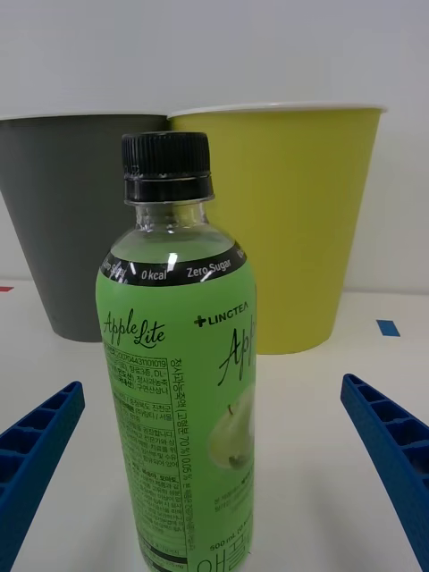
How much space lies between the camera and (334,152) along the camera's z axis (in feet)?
0.912

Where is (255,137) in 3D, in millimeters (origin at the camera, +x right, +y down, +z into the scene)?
(34, -116, 269)

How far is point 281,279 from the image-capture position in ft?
1.073

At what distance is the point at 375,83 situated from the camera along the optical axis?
15.75 inches

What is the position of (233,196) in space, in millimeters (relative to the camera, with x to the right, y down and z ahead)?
(19, -78, 297)

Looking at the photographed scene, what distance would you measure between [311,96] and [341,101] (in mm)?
36

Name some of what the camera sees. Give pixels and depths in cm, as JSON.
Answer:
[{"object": "bottle", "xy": [179, 393], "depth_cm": 12.1}]

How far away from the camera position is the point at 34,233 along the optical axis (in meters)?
0.346

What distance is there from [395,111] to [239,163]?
256 mm

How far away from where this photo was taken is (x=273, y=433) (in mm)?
264

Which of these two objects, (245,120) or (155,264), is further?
(245,120)

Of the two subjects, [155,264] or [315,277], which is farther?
[315,277]

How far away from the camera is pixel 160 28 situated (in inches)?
16.37

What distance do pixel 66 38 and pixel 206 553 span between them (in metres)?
0.549

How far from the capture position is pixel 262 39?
1.323ft

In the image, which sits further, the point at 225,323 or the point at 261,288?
the point at 261,288

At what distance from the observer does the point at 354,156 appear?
289 millimetres

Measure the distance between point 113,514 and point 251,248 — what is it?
0.223 m
